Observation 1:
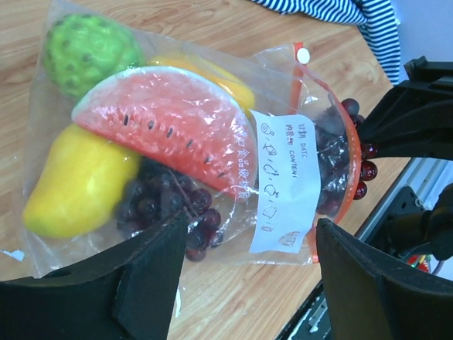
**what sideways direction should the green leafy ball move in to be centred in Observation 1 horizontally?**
Right

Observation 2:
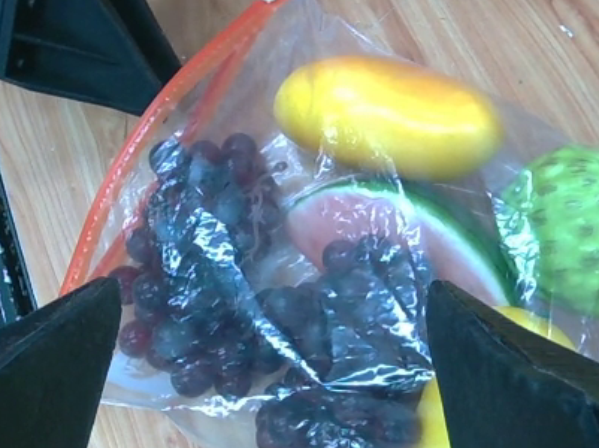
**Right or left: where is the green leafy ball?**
Right

